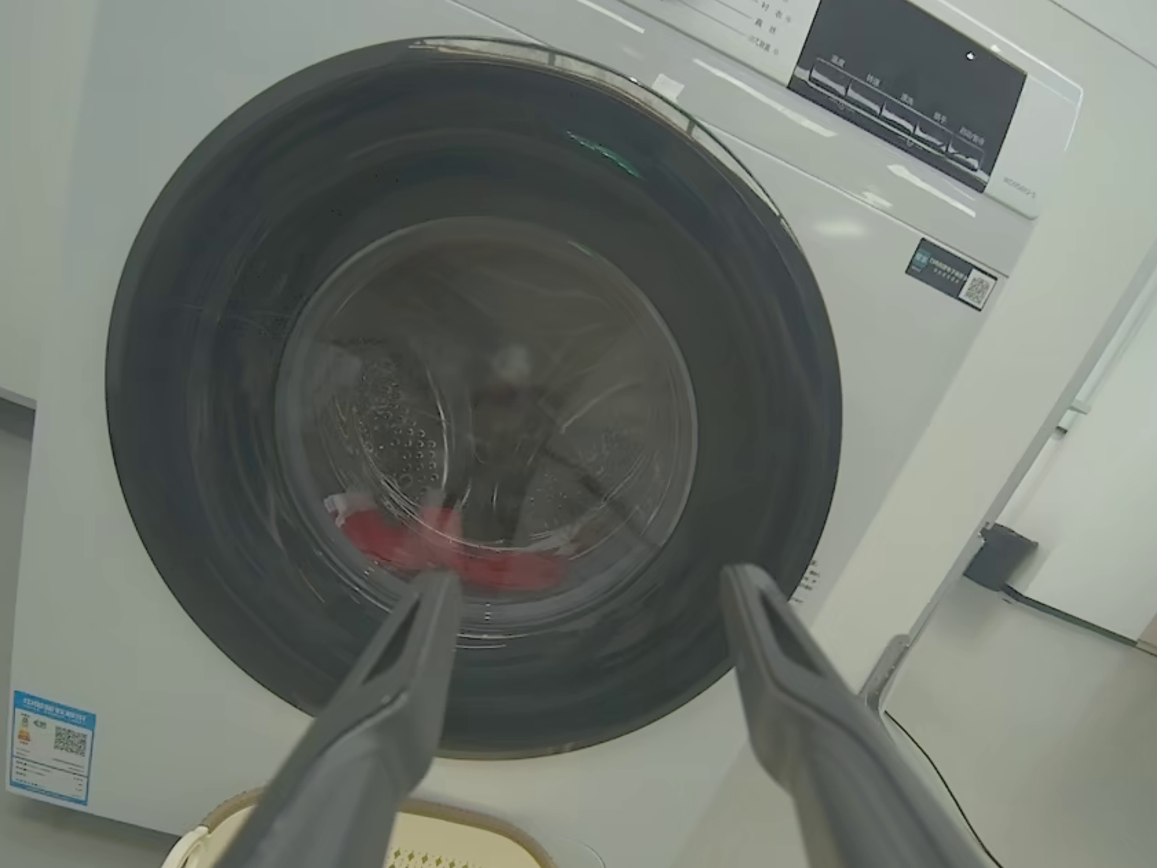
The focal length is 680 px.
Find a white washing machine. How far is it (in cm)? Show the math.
Pixel: (538, 263)
Edges: (49, 337), (890, 482)
Size in pixels = sqrt((890 - 49)^2 + (482 - 337)^2) = 853 px
Real size: about 54.3 cm
Depth = focal length * real size / size in pixels = 680 * 54.3 / 853 = 43.3 cm
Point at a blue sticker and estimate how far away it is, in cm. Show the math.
Pixel: (48, 727)
Edges: (11, 743), (92, 752)
Size in pixels = sqrt((92 - 11)^2 + (752 - 743)^2) = 81 px
Real size: about 6.2 cm
Depth = focal length * real size / size in pixels = 680 * 6.2 / 81 = 52.0 cm
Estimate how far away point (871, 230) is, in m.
0.41
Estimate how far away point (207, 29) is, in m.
0.35
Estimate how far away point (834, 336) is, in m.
0.41
